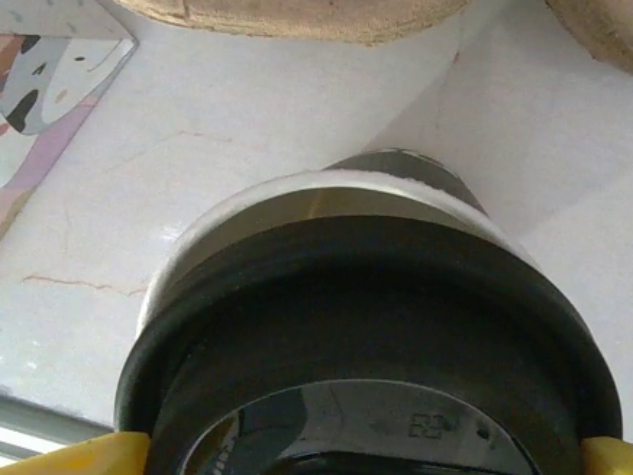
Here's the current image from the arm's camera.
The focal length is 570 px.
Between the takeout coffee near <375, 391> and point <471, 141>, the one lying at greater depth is point <471, 141>.
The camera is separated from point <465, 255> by 8.5 centimetres.
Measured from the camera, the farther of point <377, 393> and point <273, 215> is point <273, 215>.
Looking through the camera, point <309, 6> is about 11.5 centimetres away.
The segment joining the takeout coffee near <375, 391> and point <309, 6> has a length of 7.7 centimetres.
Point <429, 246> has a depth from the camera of 8.5 centimetres.
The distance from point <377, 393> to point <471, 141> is 13.5 centimetres.
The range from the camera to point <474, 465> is 8.4 centimetres.
